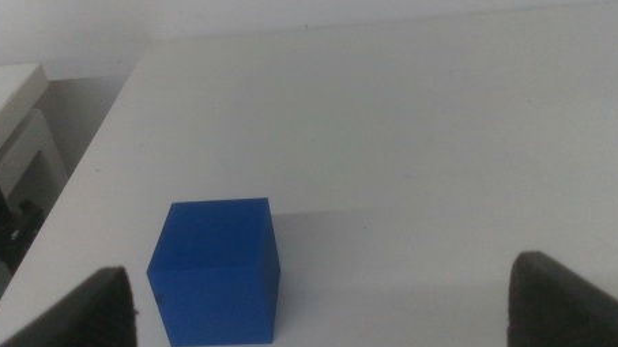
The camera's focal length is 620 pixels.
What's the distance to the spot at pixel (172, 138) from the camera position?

44.9 centimetres

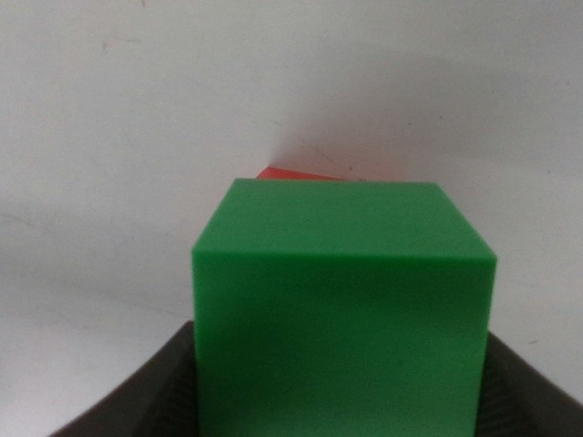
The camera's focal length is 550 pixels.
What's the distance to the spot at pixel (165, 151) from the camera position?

20.7 centimetres

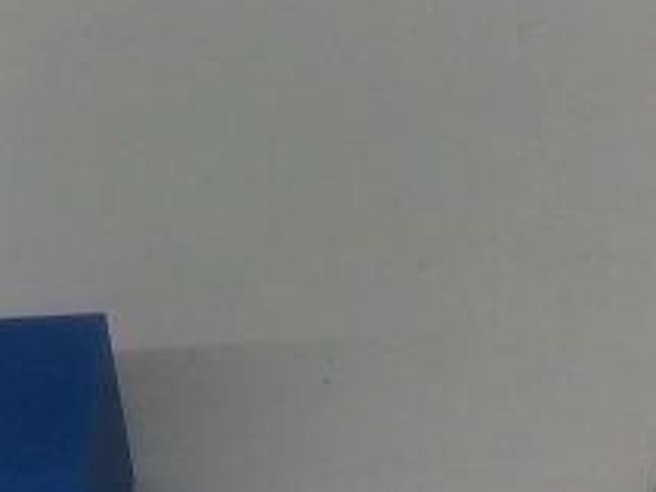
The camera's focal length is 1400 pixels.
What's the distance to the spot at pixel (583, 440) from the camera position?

32.9 centimetres

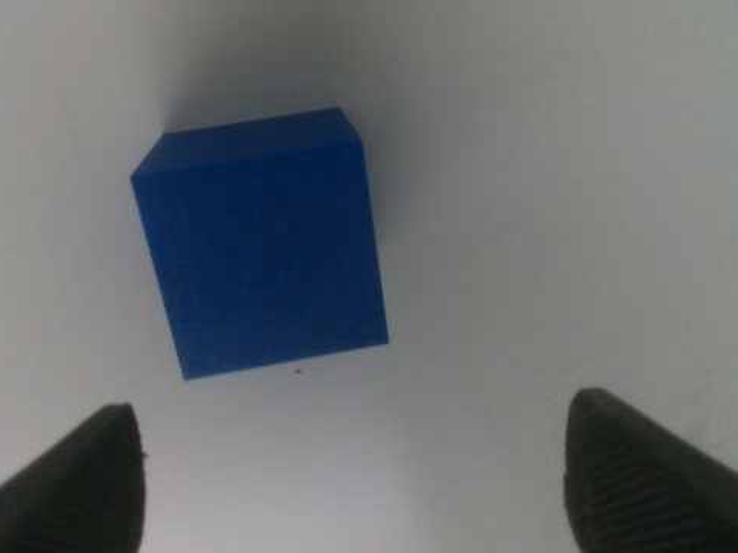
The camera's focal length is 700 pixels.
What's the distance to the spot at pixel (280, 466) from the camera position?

21.5 centimetres

